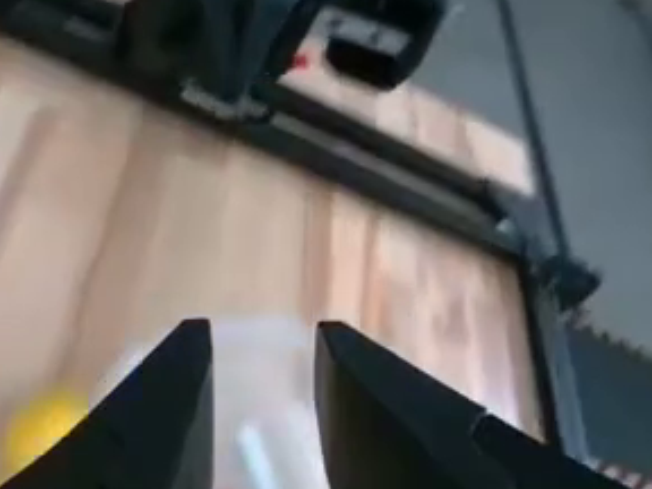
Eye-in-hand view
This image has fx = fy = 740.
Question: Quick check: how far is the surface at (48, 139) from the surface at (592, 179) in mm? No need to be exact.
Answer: They're about 2615 mm apart.

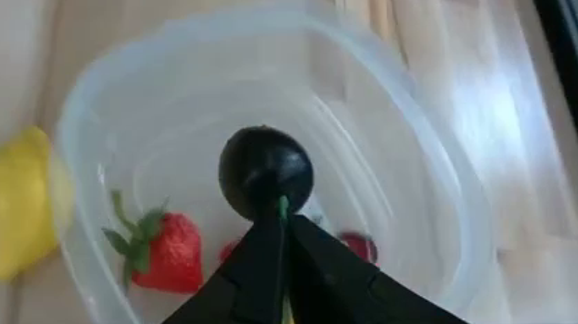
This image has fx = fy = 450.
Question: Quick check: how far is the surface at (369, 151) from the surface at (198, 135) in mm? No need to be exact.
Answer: They're about 97 mm apart.

